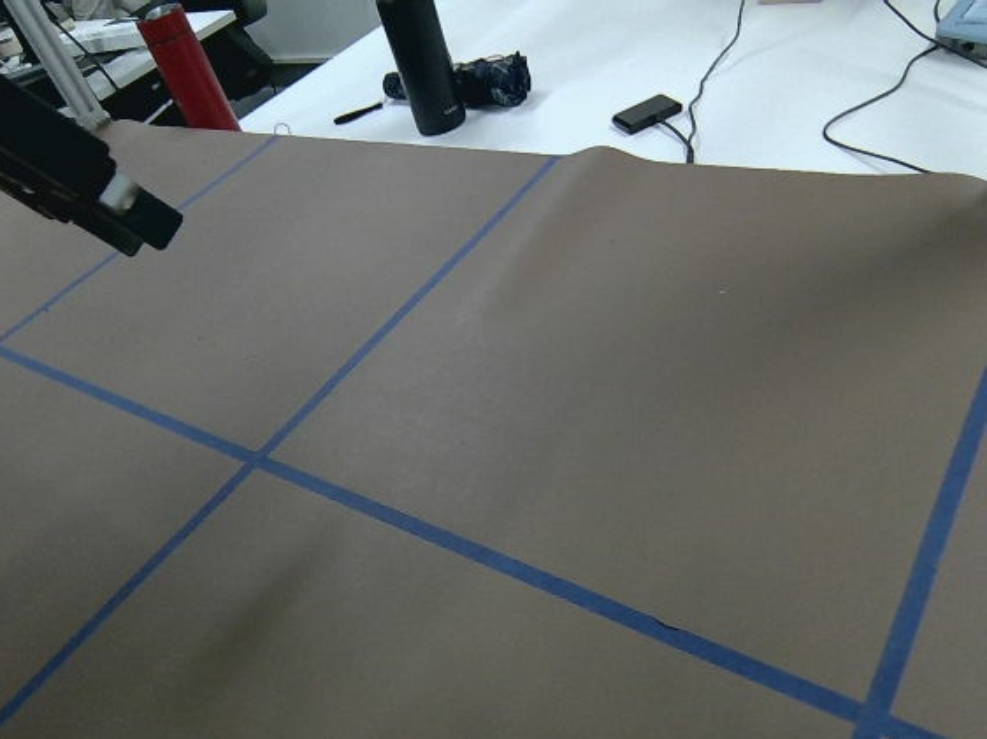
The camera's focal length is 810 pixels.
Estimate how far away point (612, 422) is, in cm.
49.1
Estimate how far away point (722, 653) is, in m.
0.37
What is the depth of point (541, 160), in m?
0.75
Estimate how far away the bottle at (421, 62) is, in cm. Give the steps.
Real span ≈ 6.6 cm
Endpoints: (399, 70), (448, 53)
Apparent span = √((448 - 399)² + (70 - 53)²) = 52 px
Depth = focal length × real span / apparent span = 810 × 6.6 / 52 = 102.8 cm
